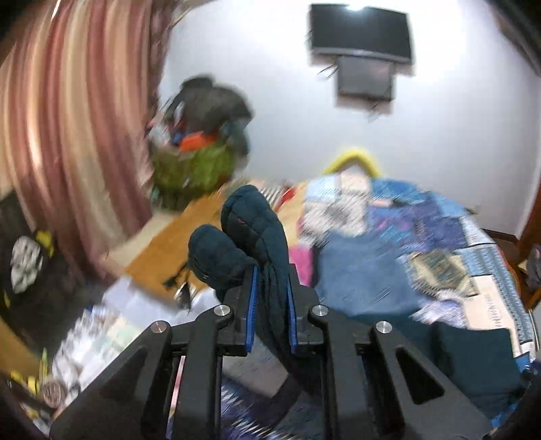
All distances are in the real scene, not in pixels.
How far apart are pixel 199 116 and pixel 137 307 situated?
1288 mm

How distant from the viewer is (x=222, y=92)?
53.17 inches

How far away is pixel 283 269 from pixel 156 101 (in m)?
2.094

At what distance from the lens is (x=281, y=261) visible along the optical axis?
0.353ft

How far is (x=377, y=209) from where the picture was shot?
0.701 m

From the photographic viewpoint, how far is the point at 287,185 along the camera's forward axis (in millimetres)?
1052

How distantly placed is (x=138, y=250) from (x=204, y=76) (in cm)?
146.5

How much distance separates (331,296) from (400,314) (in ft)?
0.497

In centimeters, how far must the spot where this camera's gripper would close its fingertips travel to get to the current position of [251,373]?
27.9

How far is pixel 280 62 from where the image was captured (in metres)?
1.236

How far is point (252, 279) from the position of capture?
0.100 metres

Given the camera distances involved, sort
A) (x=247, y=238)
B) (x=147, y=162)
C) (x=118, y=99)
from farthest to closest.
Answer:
(x=147, y=162)
(x=118, y=99)
(x=247, y=238)

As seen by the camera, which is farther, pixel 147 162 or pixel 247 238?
pixel 147 162

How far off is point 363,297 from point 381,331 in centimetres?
37.0

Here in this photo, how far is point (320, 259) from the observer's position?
1.613 ft

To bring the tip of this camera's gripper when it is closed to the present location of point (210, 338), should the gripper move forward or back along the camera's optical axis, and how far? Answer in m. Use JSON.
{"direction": "back", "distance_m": 0.070}

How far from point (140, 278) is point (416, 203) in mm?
1010

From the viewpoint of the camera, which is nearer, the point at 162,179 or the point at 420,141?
the point at 420,141

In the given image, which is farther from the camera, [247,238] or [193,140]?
[193,140]

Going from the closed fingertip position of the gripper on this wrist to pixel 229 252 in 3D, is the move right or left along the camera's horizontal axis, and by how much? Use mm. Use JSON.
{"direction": "left", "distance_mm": 23}

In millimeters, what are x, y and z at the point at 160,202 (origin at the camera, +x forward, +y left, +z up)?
(1738, 1017, 150)

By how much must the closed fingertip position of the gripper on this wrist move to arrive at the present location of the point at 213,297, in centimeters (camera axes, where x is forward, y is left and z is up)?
(33.0, 13.5, -15.2)

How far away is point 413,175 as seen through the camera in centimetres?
132.1

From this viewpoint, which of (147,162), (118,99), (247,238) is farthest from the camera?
(147,162)

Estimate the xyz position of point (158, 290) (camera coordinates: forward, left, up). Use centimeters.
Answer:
(48.2, 30.3, -19.5)

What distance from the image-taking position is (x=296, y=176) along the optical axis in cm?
169.2

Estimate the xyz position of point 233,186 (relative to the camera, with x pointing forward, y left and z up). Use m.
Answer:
(1.125, 0.204, 0.179)
